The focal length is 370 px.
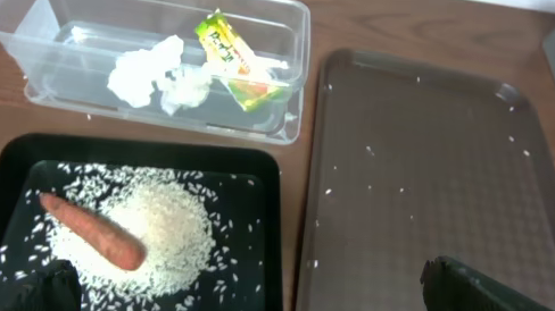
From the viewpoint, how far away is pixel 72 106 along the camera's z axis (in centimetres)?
41.8

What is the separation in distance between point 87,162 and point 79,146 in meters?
0.023

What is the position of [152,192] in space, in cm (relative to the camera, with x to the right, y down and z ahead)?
(-13.1, 3.9, 38.1)

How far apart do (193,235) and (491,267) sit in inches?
12.43

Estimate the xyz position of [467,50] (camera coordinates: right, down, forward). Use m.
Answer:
(0.300, -0.167, 0.601)

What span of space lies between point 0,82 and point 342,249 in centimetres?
44.8

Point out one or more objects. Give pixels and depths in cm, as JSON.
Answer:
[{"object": "whole carrot", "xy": [93, 230], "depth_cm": 32.9}]

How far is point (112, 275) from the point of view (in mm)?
333

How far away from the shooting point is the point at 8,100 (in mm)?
411

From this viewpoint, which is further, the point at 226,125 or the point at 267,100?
the point at 226,125

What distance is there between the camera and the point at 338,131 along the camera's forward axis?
469 mm

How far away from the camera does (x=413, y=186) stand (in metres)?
0.445

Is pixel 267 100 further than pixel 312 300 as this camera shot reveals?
Yes

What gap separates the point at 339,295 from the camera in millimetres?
365

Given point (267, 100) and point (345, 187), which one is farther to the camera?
point (345, 187)

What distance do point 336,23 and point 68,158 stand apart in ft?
1.414

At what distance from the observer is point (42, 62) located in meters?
0.352

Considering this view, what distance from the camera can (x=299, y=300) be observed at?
35.4 cm
